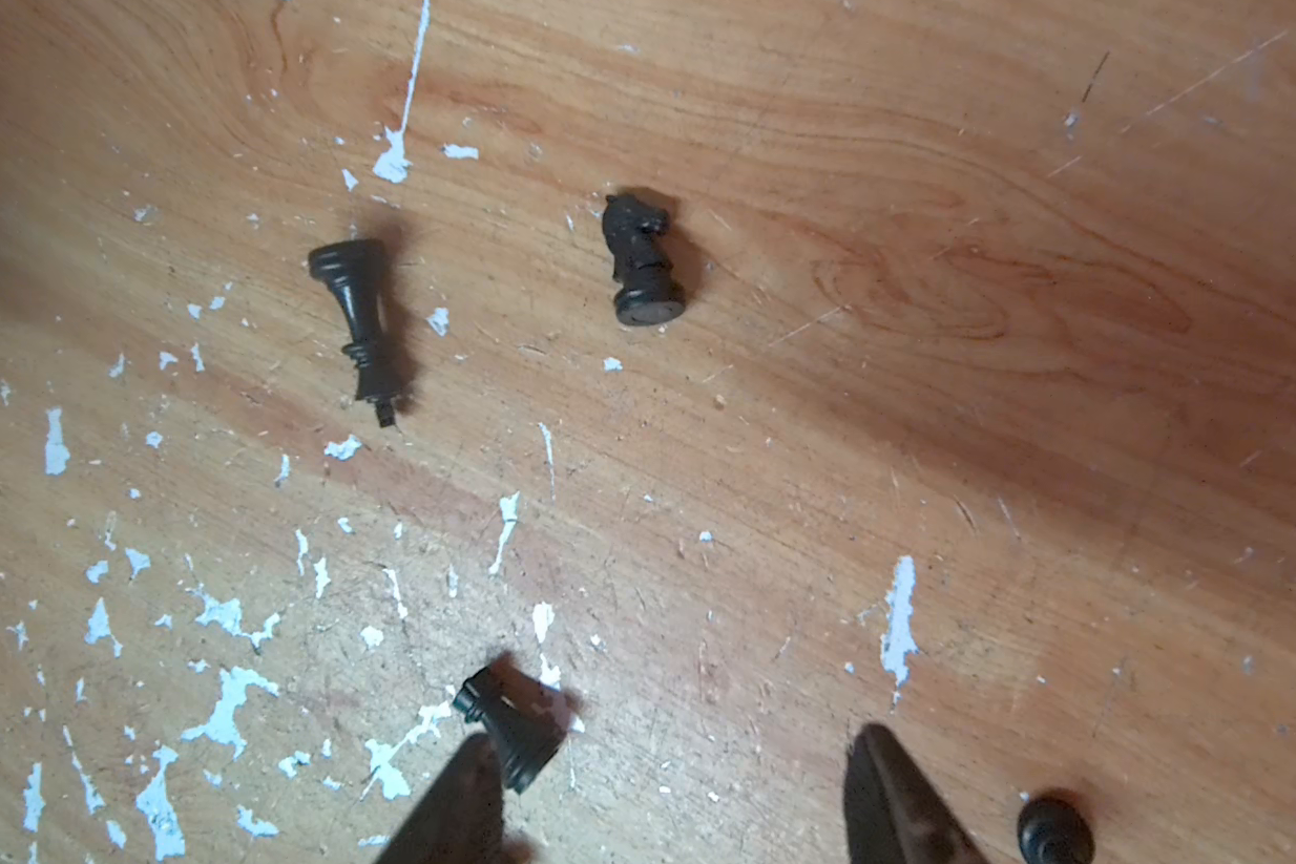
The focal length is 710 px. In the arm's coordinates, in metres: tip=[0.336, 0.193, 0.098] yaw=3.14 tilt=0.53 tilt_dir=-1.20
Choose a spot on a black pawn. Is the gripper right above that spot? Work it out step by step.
Black pawn: at (1054, 838)
Spot straight below the gripper: (753, 591)
Gap right in the image ≈ 0.067 m
Gap up in the image ≈ -0.045 m
Image right, in the arm's axes = (cos(yaw), sin(yaw)) = (cos(3.14), sin(3.14)) = (-1.000, 0.002)
Image up, in the arm's axes = (-sin(yaw), cos(yaw)) = (-0.002, -1.000)
Move = gap right * image right + gap up * image up = 0.067 * (-1.000, 0.002) + (-0.045) * (-0.002, -1.000) = (-0.067, 0.045) m
Goal = tip + move = (0.336, 0.193) + (-0.067, 0.045) = (0.269, 0.238) m
Distance to move = sqrt((-0.067)^2 + 0.045^2) = 0.081 m
Lined up (within 0.02 m)? 0.081 >= 0.02, so no
